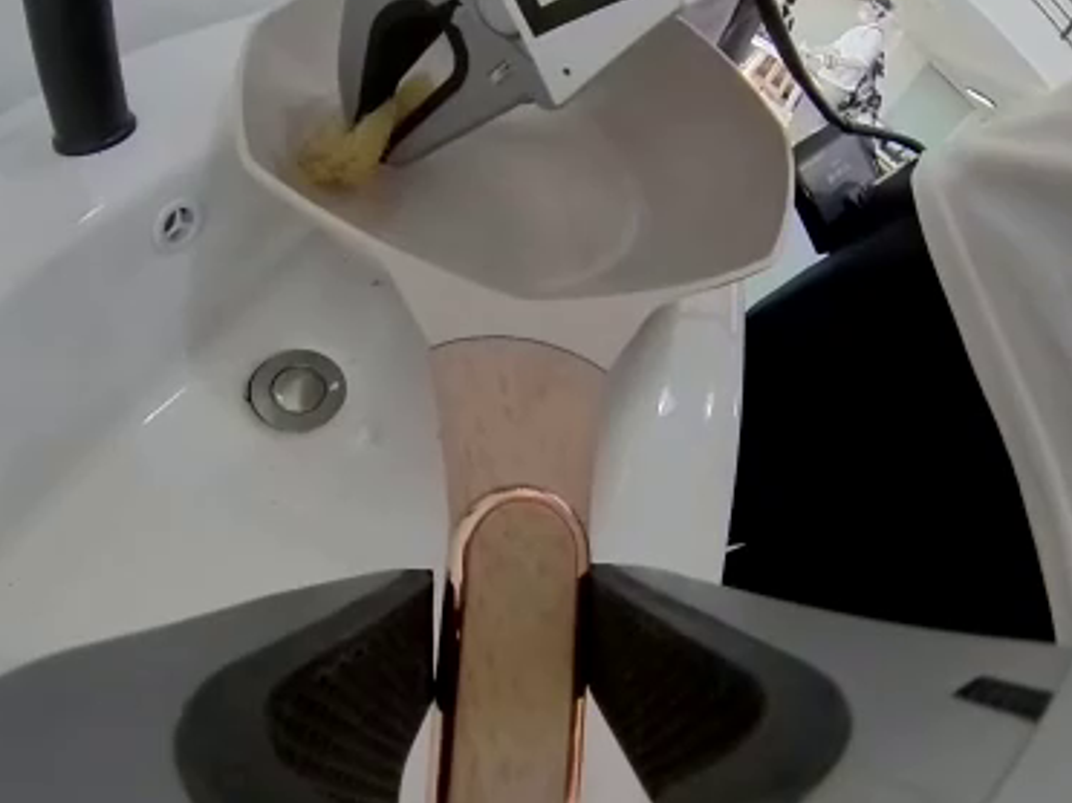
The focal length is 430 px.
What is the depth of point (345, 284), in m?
0.295
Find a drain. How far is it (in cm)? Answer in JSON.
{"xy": [296, 391], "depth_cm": 25.0}
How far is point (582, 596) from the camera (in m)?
0.091
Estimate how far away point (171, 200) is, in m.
0.177
